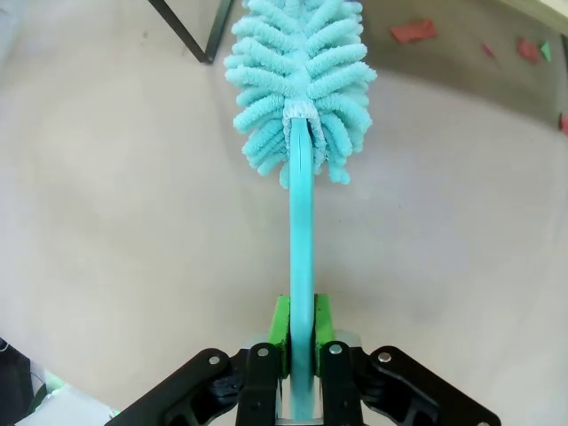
Operator: In this image, which is closer: the spot at pixel (103, 64) or the spot at pixel (291, 368)?
Robot: Should be the spot at pixel (291, 368).
Operator: Tell me if the spot at pixel (487, 131) is nearer to the camera than 23 inches. Answer yes or no.
Robot: Yes
Operator: Estimate the distance between the camera and the spot at pixel (344, 265).
Robot: That's 10.4 inches.
